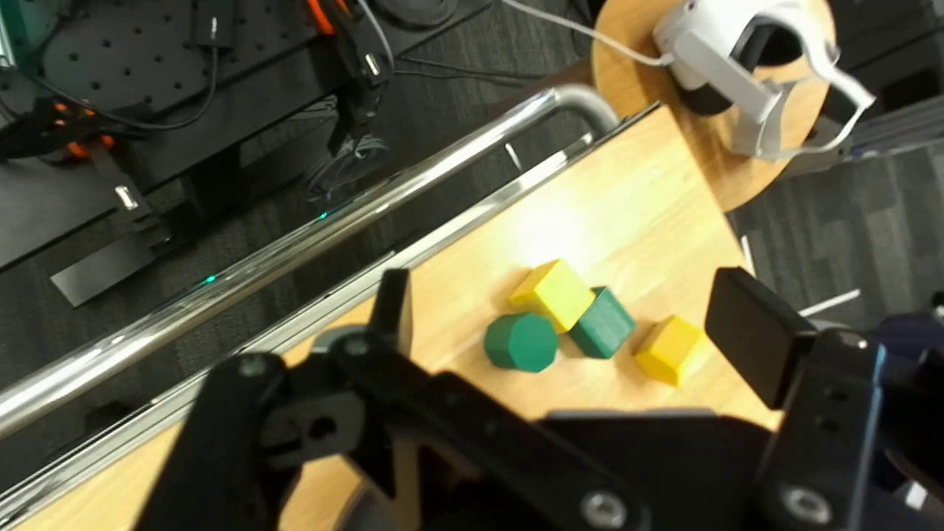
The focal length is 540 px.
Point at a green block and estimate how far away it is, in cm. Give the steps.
Position in the image: (605, 327)
Edges: (581, 349), (619, 303)
Size in the image = √((619 − 581)² + (349 − 303)²) = 60 px
Actual size ≈ 4.4 cm
Distance from the camera = focal length × actual size ÷ size in the image = 540 × 4.4 ÷ 60 = 39.6 cm
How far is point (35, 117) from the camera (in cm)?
36.8
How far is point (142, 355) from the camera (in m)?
0.34
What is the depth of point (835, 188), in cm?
186.3
